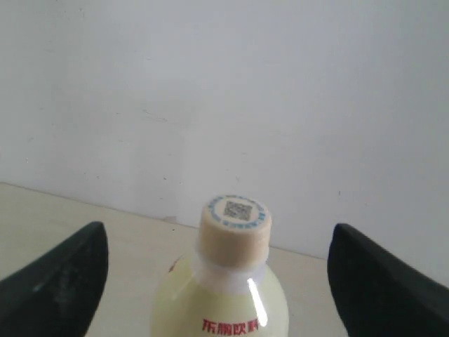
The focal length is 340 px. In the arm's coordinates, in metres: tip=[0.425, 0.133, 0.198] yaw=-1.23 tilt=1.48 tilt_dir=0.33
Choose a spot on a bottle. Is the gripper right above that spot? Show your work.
Bottle: pixel (224, 302)
Where the gripper would land: (212, 316)
Gap right in the image ≈ 0.005 m
Gap up in the image ≈ 0.005 m
Image right, in the arm's axes = (cos(yaw), sin(yaw)) = (cos(-1.23), sin(-1.23)) = (0.334, -0.942)
Image up, in the arm's axes = (-sin(yaw), cos(yaw)) = (0.942, 0.334)
Move = gap right * image right + gap up * image up = 0.005 * (0.334, -0.942) + 0.005 * (0.942, 0.334) = (0.006, -0.003) m
Goal = tip + move = (0.425, 0.133) + (0.006, -0.003) = (0.431, 0.130) m
Length of the move = sqrt(0.006^2 + (-0.003)^2) = 0.007 m
Lined up (within 0.02 m)? 0.007 < 0.02, so yes
